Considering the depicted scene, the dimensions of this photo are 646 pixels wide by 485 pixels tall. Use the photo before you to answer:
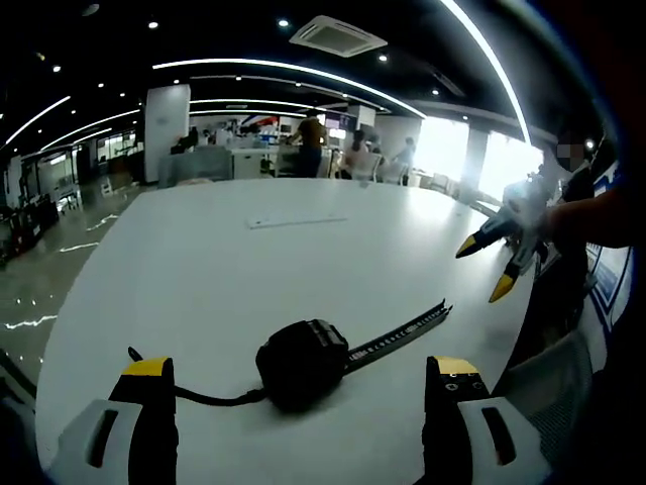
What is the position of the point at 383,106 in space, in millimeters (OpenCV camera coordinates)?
(2086, -4321, 4849)

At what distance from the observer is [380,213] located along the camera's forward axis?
75.4 centimetres

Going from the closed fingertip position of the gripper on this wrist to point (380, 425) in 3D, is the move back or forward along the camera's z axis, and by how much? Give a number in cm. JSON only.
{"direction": "forward", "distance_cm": 4.8}

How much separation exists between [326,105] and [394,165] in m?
3.441

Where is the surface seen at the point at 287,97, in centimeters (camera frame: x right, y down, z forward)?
(-71.3, -472.1, 509.7)

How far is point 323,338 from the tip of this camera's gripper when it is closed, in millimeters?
53

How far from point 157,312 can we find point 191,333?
7.4 centimetres

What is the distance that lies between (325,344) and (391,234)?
19.75 inches

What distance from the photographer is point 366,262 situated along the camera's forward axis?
443mm

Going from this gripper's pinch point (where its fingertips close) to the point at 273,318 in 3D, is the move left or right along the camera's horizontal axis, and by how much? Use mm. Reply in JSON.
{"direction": "left", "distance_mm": 56}

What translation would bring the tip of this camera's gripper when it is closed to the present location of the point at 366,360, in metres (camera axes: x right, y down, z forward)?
(0.065, 0.069, 0.119)

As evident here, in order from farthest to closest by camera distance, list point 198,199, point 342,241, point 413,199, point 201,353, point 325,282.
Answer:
1. point 413,199
2. point 198,199
3. point 342,241
4. point 325,282
5. point 201,353

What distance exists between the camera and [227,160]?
111.4 cm

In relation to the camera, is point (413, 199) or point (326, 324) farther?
point (413, 199)

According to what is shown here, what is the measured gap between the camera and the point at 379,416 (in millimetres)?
173

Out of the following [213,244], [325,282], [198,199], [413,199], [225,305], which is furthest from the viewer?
[413,199]

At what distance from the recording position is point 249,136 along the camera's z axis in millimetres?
4576

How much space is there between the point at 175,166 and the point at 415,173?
4978 millimetres

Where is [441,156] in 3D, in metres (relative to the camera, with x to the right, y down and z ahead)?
(3.260, -2.489, 4.199)

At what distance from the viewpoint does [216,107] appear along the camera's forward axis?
465.5 centimetres

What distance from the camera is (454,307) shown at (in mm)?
335

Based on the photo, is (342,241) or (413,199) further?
(413,199)

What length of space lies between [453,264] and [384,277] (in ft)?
0.848

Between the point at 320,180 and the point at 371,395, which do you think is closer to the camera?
the point at 371,395

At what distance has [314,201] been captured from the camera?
0.773 metres

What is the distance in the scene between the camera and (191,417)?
0.145 meters

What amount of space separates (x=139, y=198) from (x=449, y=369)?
3.572 feet
